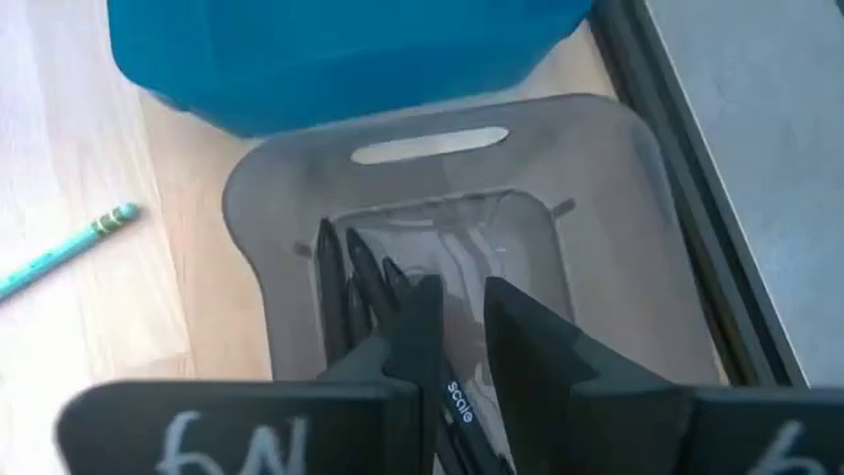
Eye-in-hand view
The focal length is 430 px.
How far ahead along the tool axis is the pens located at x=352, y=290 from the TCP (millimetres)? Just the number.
80

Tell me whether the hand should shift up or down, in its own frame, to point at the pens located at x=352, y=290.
down

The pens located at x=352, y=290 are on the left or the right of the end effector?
left

